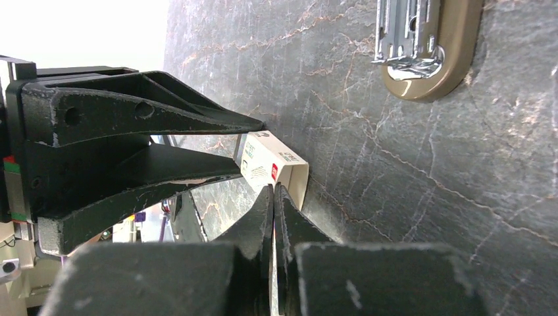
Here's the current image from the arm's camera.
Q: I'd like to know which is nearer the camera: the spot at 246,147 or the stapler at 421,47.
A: It's the stapler at 421,47.
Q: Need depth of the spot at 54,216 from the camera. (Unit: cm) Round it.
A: Roughly 12 cm from the viewpoint.
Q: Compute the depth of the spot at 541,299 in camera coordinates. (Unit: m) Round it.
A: About 0.07 m from the camera.
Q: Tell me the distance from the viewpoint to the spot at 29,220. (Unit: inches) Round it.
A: I'd say 5 in.
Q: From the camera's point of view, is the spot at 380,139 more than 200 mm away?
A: no
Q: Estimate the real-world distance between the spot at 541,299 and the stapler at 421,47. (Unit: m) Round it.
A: About 0.07 m, straight-line.
